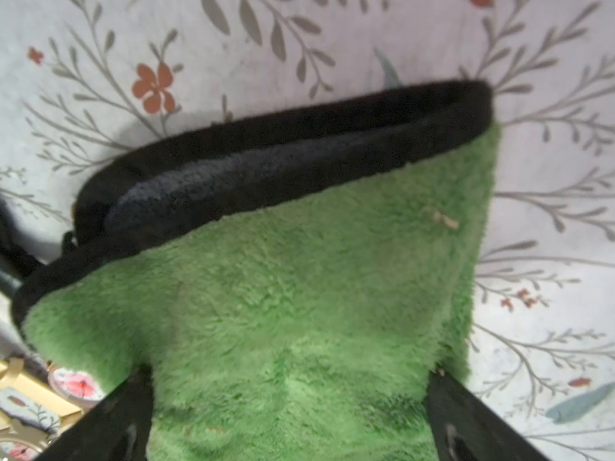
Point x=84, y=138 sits 8.6 cm from the camera.
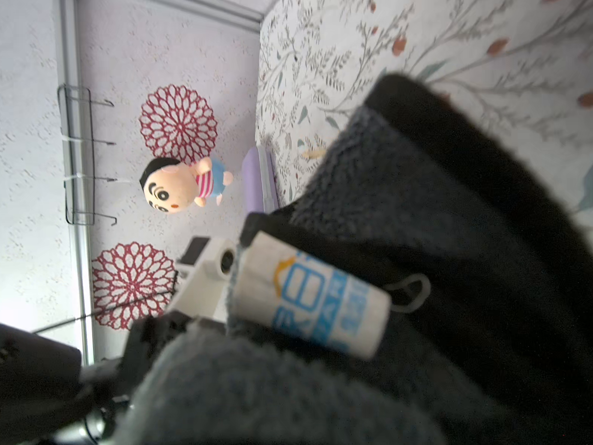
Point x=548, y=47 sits 15.5 cm from the camera.
